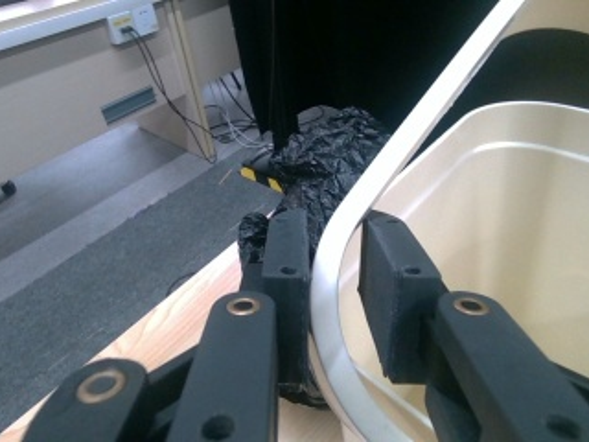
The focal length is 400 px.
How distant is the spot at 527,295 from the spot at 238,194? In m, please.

1.39

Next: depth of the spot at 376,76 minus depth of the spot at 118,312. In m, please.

0.21

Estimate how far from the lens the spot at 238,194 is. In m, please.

1.58

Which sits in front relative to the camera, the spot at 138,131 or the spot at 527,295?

spot at 527,295

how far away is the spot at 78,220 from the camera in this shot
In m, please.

1.53

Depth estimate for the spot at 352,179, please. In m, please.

0.32

